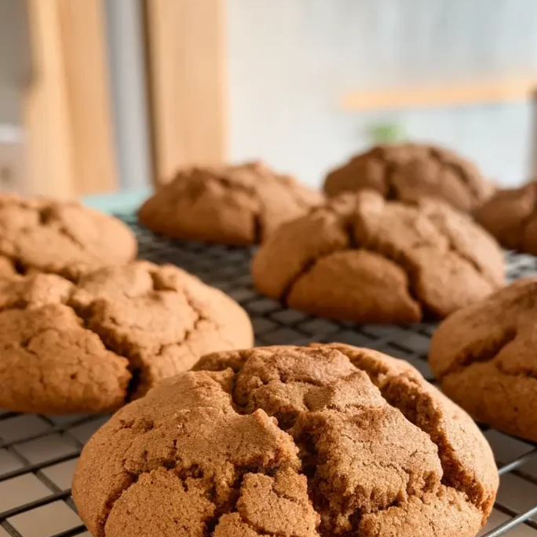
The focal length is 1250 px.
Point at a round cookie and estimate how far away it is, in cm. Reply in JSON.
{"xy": [285, 476], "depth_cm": 21.1}
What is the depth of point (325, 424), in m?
0.218
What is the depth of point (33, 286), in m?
0.284
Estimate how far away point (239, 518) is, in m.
0.207
